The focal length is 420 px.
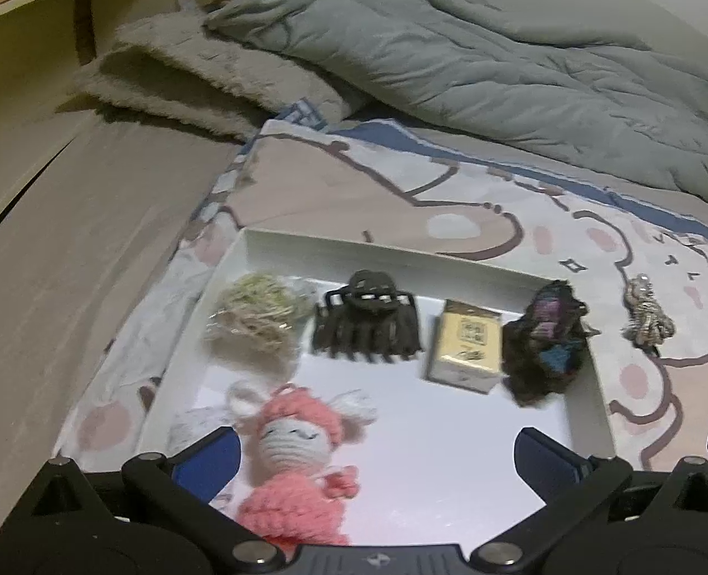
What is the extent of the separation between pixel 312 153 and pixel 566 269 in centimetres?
34.1

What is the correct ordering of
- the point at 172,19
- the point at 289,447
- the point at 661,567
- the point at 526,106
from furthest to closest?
1. the point at 526,106
2. the point at 172,19
3. the point at 289,447
4. the point at 661,567

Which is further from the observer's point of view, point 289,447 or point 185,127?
point 185,127

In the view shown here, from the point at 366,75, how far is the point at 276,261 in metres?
0.402

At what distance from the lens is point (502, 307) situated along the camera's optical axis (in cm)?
39.1

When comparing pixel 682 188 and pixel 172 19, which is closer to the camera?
pixel 172 19

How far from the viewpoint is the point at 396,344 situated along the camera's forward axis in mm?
327

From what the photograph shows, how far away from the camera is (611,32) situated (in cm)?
81.5

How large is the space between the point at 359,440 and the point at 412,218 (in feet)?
0.932

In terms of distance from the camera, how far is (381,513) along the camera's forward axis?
248 millimetres

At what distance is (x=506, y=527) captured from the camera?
0.243 m

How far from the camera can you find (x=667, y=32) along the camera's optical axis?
82.2 cm

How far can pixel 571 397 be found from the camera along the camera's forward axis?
314 mm

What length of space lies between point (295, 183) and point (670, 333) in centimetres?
45.9

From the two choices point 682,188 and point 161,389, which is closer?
point 161,389

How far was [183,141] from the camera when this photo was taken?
0.580 m

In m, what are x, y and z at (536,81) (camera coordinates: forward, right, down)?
(0.693, 0.348, -0.418)

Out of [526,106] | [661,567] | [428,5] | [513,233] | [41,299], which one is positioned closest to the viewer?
[661,567]

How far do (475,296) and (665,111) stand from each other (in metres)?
0.773

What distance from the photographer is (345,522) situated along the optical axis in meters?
0.241

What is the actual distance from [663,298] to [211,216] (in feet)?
1.833

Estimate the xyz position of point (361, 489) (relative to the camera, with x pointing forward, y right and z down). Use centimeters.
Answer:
(25.9, 0.4, 13.6)

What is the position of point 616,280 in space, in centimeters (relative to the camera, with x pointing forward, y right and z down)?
(44.3, 32.4, -1.7)
